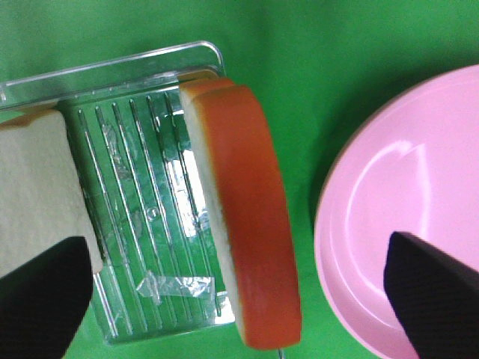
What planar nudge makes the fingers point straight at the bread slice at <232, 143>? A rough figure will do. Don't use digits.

left zero centimetres / up four centimetres

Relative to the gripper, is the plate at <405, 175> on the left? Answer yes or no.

no

